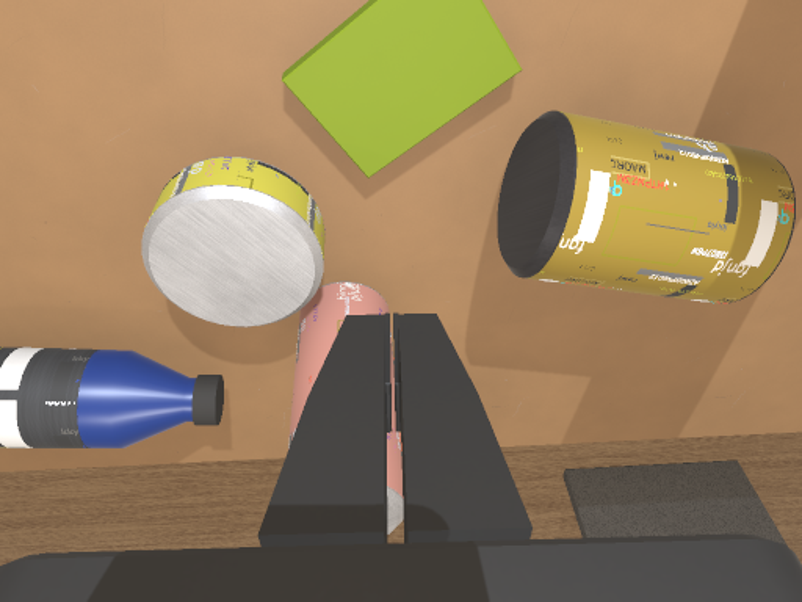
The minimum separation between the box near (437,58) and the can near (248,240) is 3.0 cm.
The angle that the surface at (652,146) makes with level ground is 76°.
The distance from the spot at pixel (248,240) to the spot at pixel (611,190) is 15.9 cm.
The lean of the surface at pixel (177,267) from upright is 90°.
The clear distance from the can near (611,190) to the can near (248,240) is 8.6 cm.
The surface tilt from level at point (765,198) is 51°.
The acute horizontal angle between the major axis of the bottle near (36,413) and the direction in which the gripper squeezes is 7°.
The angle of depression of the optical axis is 48°.
